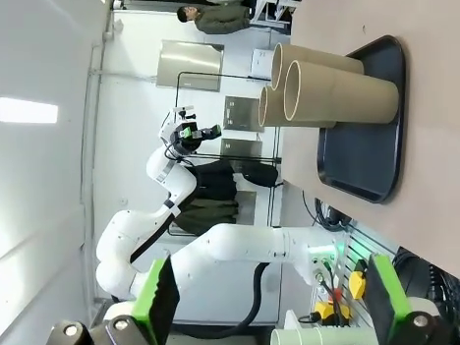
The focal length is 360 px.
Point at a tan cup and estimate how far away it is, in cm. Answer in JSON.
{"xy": [319, 92], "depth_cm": 46.1}
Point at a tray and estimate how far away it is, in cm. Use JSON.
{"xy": [359, 154], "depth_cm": 62.8}
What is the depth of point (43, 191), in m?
2.81
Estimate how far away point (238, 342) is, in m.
5.11
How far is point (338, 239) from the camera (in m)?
1.00
